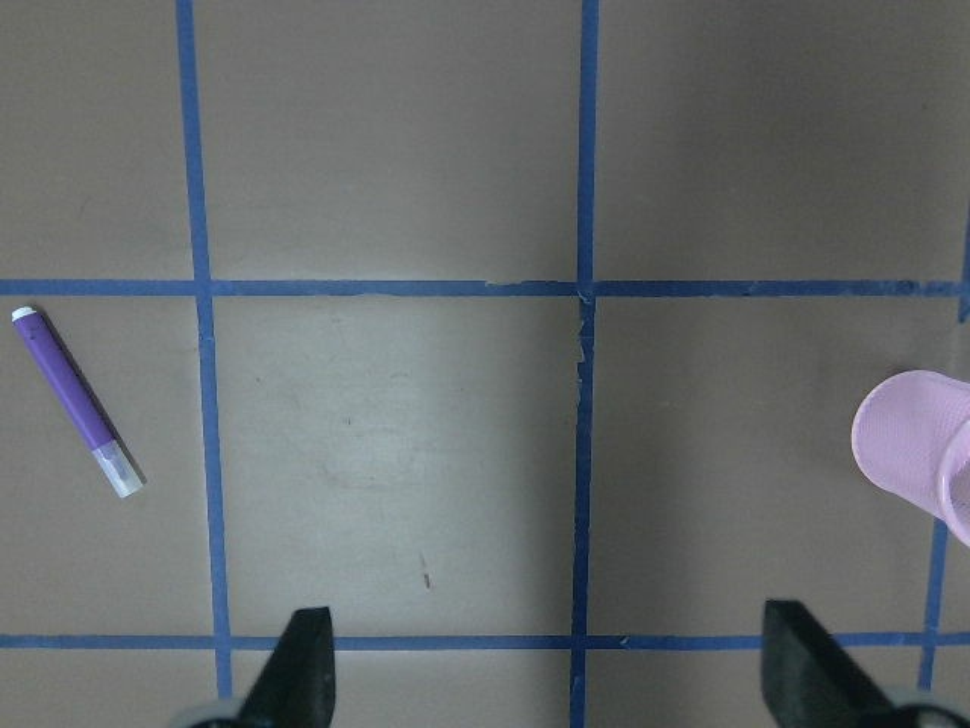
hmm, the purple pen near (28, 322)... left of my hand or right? With respect to the fingers, the purple pen near (28, 322) is located on the left.
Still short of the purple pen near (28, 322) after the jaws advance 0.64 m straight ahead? No.
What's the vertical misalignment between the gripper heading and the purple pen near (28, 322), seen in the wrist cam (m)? In the wrist camera image, the vertical offset of the purple pen near (28, 322) from the gripper's pointing line is 0.054 m up.
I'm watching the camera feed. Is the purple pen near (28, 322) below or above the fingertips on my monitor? In the 2D image, the purple pen near (28, 322) is above the fingertips.
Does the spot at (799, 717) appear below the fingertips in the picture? Yes.
